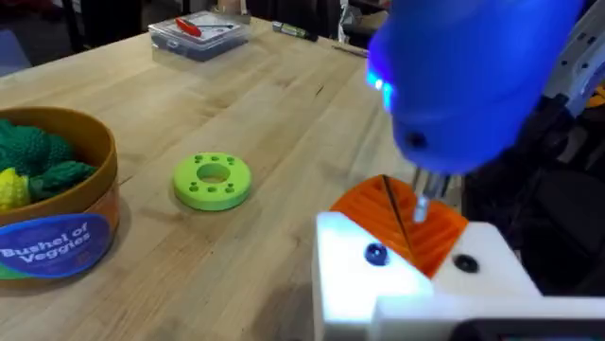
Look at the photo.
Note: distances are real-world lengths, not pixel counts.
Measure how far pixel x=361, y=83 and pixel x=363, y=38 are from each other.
761 millimeters
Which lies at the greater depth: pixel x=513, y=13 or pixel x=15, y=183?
pixel x=15, y=183
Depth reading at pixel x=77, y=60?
614 millimeters
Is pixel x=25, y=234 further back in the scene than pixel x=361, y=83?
no
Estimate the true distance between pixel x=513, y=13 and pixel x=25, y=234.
289 millimeters
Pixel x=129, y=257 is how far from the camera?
317 millimeters
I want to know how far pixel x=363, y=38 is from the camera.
1399 millimeters
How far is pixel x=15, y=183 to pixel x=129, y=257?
117 millimeters
